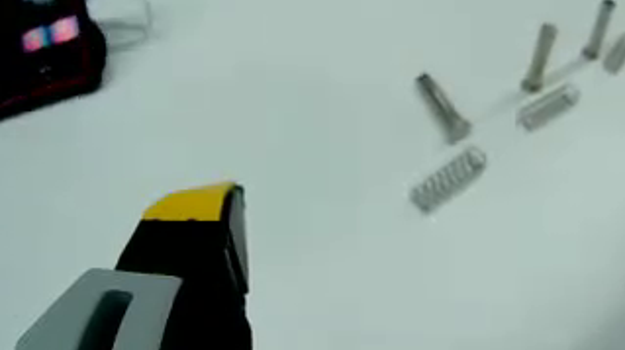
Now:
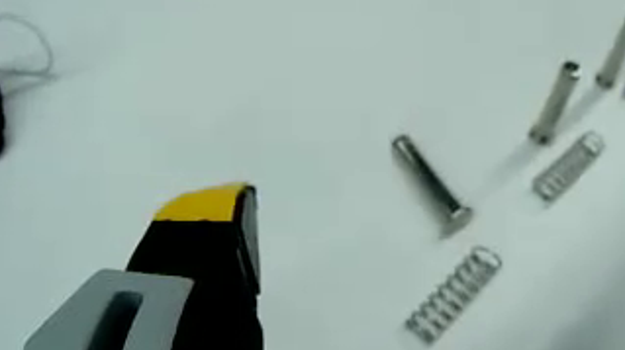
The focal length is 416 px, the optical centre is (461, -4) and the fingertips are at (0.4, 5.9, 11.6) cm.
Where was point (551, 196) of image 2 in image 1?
[533, 125]
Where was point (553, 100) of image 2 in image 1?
[537, 54]
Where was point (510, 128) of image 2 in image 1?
[508, 79]
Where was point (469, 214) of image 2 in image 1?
[468, 128]
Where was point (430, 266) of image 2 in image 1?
[433, 159]
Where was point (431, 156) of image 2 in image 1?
[445, 89]
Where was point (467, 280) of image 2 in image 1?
[460, 169]
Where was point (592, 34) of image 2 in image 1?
[585, 20]
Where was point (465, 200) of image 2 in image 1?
[466, 118]
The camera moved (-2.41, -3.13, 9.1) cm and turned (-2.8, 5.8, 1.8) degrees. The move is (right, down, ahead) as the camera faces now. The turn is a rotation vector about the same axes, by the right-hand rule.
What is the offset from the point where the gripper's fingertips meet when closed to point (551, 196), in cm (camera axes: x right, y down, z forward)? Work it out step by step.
Match in image 1: (533, 125)
Lens distortion: too large to triangulate
Depth by eye: about 20.4 cm
Right of the camera: about 4.9 cm
Down from the camera: about 10.9 cm
Offset = (right, down, depth) - fingertips = (4.9, 10.9, 20.4) - (0.4, 5.9, 11.6) = (4.5, 5.0, 8.8) cm
Between the fingers? no
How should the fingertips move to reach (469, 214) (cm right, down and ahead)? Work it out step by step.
Match in image 1: (468, 128)
Lens distortion: too large to triangulate
Depth by eye: about 18.5 cm
Right of the camera: about 0.4 cm
Down from the camera: about 10.7 cm
Offset = (right, down, depth) - fingertips = (0.4, 10.7, 18.5) - (0.4, 5.9, 11.6) = (0.0, 4.8, 6.9) cm
Between the fingers? no
